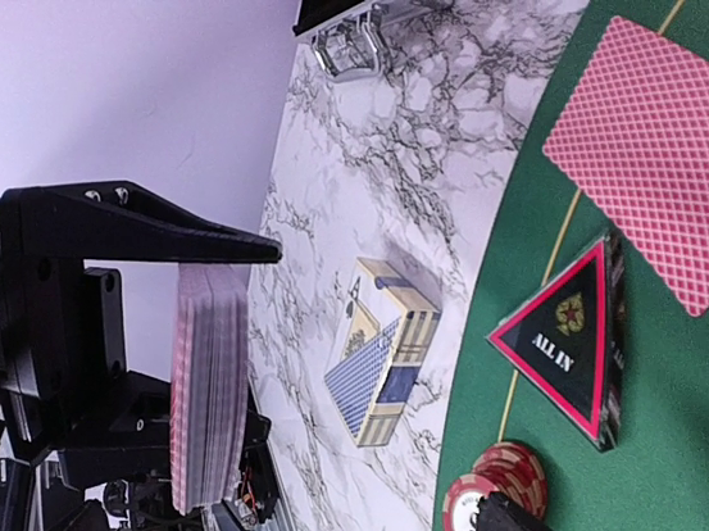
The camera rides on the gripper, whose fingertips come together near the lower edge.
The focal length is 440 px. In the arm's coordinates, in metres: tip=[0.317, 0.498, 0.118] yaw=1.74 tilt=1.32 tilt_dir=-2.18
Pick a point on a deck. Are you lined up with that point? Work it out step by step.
Deck: at (205, 386)
Going straight down, the gripper lands at: (295, 528)
Offset right in the picture ≈ -0.003 m
Offset up in the picture ≈ 0.033 m
Picture right, in the arm's axes = (cos(yaw), sin(yaw)) = (cos(1.74), sin(1.74)) = (-0.168, 0.986)
Picture up, in the arm's axes = (-sin(yaw), cos(yaw)) = (-0.986, -0.168)
Move = offset right * picture right + offset up * picture up = -0.003 * (-0.168, 0.986) + 0.033 * (-0.986, -0.168) = (-0.032, -0.009) m
Target = tip + move = (0.317, 0.498) + (-0.032, -0.009) = (0.285, 0.489) m
Length of the move = sqrt((-0.032)^2 + (-0.009)^2) = 0.033 m
Lined up (within 0.02 m)? 0.033 >= 0.02, so no
